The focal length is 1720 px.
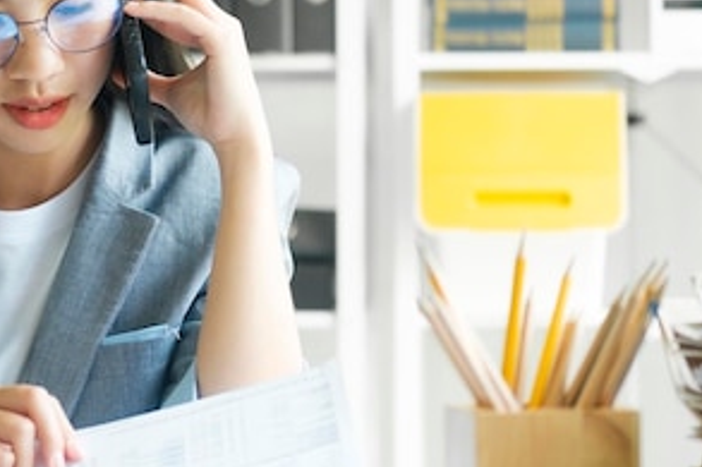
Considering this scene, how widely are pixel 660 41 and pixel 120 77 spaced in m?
1.14

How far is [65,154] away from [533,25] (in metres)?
1.08

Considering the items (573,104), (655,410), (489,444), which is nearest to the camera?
(489,444)

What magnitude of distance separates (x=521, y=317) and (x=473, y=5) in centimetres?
165

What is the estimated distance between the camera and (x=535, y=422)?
2.70ft

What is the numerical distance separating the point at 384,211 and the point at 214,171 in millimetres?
987

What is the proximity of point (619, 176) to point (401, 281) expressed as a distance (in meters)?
0.34

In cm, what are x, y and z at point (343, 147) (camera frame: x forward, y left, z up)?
(244, 1, 12)

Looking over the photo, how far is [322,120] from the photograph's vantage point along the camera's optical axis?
110 inches

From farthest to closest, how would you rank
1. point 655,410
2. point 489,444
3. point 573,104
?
point 655,410, point 573,104, point 489,444

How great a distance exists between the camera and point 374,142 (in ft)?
8.66

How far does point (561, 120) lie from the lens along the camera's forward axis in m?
2.40

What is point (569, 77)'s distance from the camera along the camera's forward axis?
2.61 m

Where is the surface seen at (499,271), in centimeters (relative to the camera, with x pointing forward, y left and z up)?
(247, -21, -5)

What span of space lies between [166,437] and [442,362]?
1.83 meters

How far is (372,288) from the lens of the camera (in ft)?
8.64

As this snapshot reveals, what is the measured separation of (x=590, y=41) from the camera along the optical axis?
8.14ft

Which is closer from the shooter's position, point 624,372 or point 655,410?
point 624,372

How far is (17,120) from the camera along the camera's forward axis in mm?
1402

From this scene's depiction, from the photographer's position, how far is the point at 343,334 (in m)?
2.43

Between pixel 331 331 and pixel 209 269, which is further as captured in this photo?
pixel 331 331

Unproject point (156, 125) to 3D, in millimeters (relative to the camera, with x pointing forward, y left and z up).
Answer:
(1560, 176, 98)

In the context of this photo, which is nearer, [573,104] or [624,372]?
[624,372]
